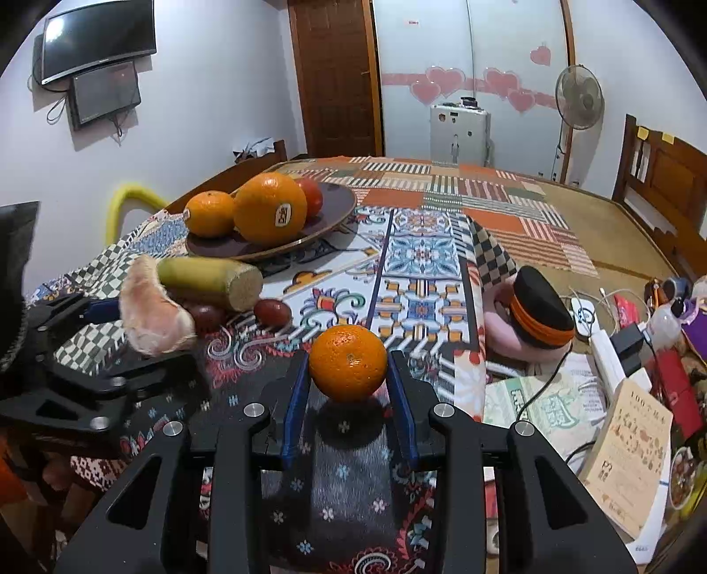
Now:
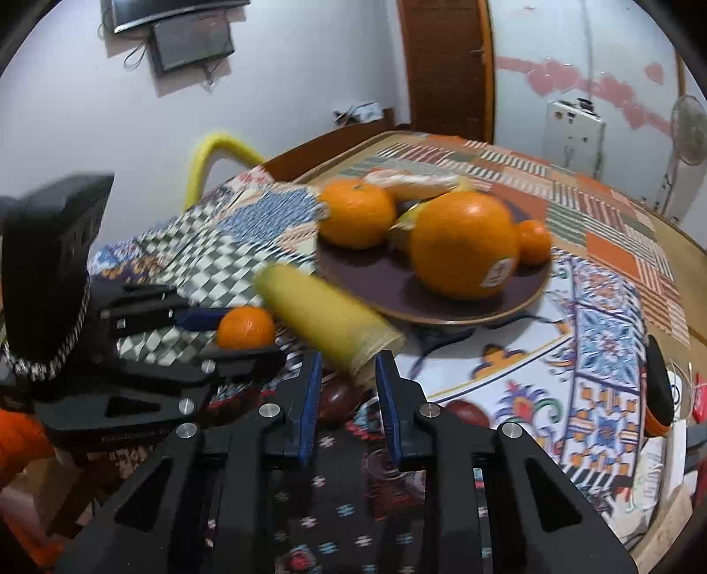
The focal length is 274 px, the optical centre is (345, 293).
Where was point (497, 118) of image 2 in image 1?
[386, 133]
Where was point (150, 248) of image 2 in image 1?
[79, 279]
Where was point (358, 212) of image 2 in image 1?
[208, 208]
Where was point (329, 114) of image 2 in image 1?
[228, 154]
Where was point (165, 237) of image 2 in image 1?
[89, 269]
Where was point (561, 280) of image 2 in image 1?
[377, 224]
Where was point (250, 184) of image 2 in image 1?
[154, 220]
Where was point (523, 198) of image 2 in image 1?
[400, 194]
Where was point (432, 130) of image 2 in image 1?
[324, 154]
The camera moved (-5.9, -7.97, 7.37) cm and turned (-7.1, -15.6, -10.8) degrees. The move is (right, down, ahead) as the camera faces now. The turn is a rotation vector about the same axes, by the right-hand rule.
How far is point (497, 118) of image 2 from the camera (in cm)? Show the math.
Same point in image 1: (386, 133)
Lens distortion: too large to triangulate
Estimated depth ≈ 140.8 cm
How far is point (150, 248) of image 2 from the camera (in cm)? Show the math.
Same point in image 1: (79, 279)
Lens distortion: too large to triangulate
Estimated depth ≈ 34.4 cm
